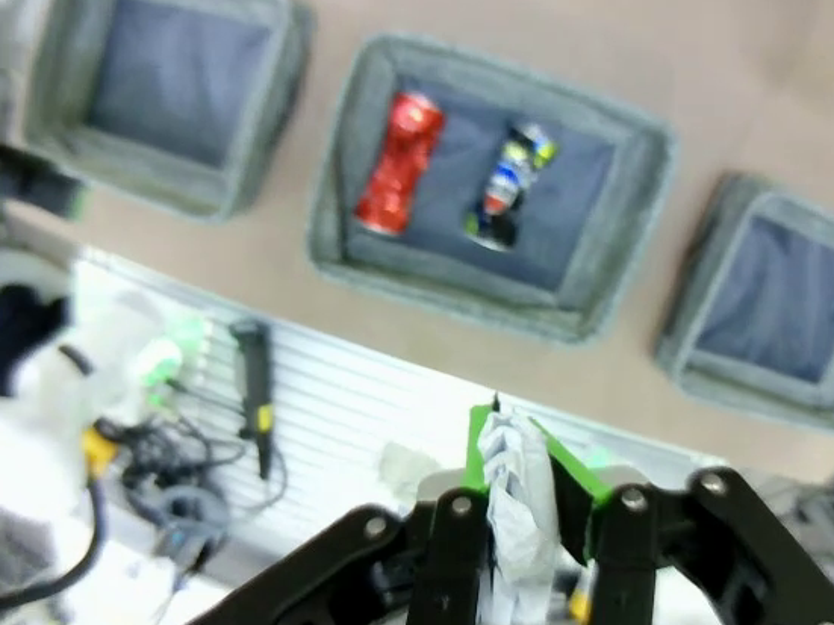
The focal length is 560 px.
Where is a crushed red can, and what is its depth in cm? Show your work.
Position in the image: (415, 126)
Edge pixels: (377, 230), (424, 96)
Apparent size = √((424 - 377)² + (230 - 96)²) = 142 px
True size ≈ 12.5 cm
Depth = focal length · true size / apparent size = 560 · 12.5 / 142 = 49.3 cm
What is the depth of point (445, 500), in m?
0.105
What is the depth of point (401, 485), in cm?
81.0
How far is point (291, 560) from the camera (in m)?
0.090
